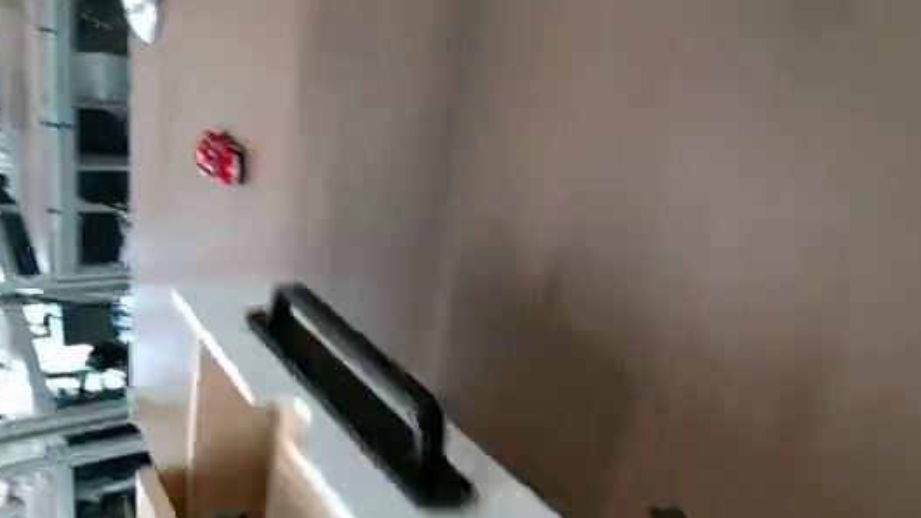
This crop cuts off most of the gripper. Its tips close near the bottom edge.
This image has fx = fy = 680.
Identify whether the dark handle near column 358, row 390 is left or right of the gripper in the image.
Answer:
Easy: left.
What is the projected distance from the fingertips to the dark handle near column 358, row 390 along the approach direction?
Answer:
The dark handle near column 358, row 390: 16.4 cm.
